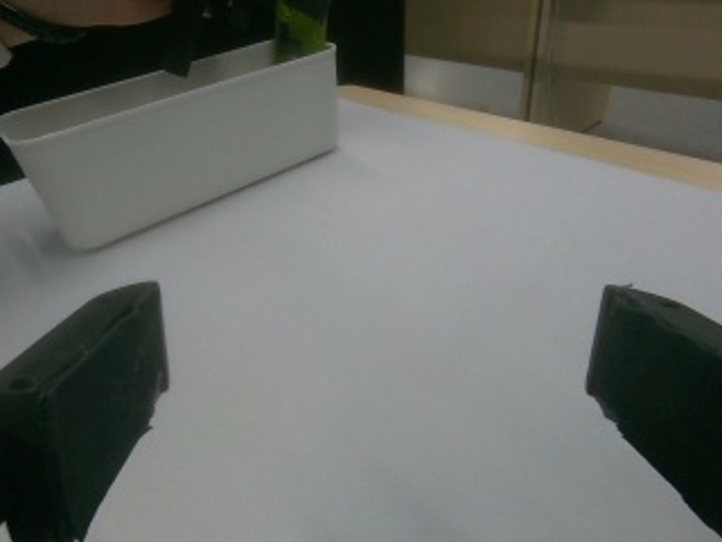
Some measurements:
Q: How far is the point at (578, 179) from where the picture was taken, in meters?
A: about 0.398 m
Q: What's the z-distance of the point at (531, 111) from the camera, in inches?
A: about 70.5 in
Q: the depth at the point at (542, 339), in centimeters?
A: about 26.2 cm
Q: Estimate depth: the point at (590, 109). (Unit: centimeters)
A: about 205.2 cm
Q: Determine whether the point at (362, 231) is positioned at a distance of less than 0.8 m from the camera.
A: yes
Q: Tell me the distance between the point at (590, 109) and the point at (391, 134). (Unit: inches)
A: about 73.4 in
